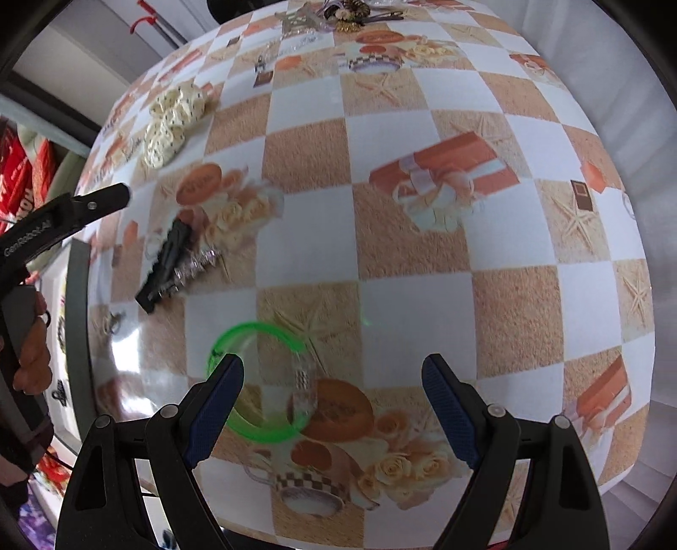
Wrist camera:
What is the distance between the camera and point x=518, y=336?
A. 124 mm
B. 69 mm

A. 124 mm

depth of point x=540, y=271
A. 125 mm
B. 13 mm
C. 59 mm
D. 28 mm

A. 125 mm

Estimate the camera's range to point x=222, y=437.
A. 262 mm
B. 95 mm
C. 57 mm
D. 157 mm

D. 157 mm

How far away does point x=368, y=238 sit from the point where this was shot?
A. 330 mm
B. 154 mm
C. 483 mm
D. 225 mm

B. 154 mm

Where along the depth axis is point x=346, y=179, counting from the camera?
A. 162 mm
B. 348 mm
C. 747 mm

A. 162 mm

